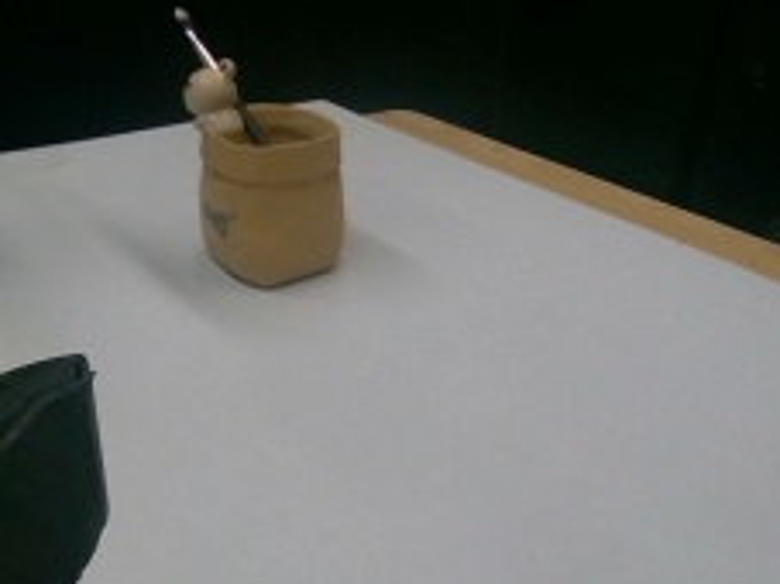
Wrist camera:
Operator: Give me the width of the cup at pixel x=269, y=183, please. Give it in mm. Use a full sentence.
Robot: In reality, the cup at pixel x=269, y=183 is 74 mm wide.
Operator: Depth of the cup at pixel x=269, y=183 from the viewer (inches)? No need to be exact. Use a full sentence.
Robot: In camera coordinates, the cup at pixel x=269, y=183 has a depth of 15 in.
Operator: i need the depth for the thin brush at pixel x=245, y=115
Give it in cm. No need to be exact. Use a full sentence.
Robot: The z-distance from the camera to the thin brush at pixel x=245, y=115 is 40 cm.
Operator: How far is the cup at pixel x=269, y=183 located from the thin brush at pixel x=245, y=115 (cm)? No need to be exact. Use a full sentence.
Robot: The thin brush at pixel x=245, y=115 lies at a distance from the cup at pixel x=269, y=183 of about 6 cm.
